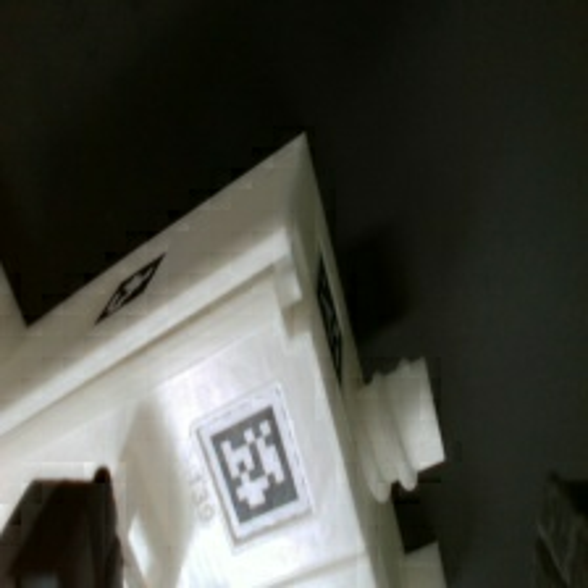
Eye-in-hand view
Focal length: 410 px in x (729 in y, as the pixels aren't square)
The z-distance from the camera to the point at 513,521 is 18.5 centimetres.
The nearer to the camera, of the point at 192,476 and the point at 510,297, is the point at 192,476.
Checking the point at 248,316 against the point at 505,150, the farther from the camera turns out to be the point at 505,150.
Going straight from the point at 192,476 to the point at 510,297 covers 12.3 centimetres.
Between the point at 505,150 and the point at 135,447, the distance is 13.6 centimetres.
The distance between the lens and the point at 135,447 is 12.4 centimetres.
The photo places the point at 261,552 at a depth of 12.8 centimetres.
